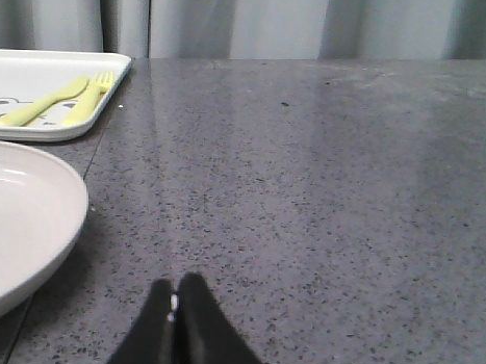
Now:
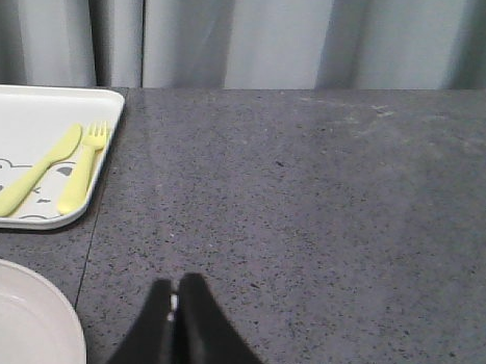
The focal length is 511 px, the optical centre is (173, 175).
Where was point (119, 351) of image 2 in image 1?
on the gripper
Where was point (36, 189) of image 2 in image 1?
[42, 116]
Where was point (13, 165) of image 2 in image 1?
[19, 102]
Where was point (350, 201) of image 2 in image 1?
[356, 127]
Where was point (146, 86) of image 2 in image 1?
[152, 57]
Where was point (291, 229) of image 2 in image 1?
[297, 144]
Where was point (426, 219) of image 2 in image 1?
[433, 138]
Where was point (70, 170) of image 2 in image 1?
[75, 104]
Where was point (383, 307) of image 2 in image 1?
[392, 193]
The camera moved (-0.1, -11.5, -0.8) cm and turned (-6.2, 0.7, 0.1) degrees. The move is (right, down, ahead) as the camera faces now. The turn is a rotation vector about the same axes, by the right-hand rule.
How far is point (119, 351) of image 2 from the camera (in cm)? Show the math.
In image 1: it moves with the camera, so can't triangulate
Estimated depth ≈ 8.3 cm
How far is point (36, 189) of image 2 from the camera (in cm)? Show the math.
In image 1: (42, 116)
Lens distortion: small
With the camera's turn undone = (42, 116) rotated by (6.2, -0.7, -0.1) degrees = (33, 59)
Disparity in y = 59 - 189 = -130 px
Pixels from centre = 59 - 175 = -116 px
Depth = (focal length · move down - pixels from centre · move ahead) / disparity = (511 · (-11.5) - (-116) · (-0.8)) / (-130) = (-5876.5 - 92.8) / (-130) = -5969.3 / (-130) = 45.9 cm
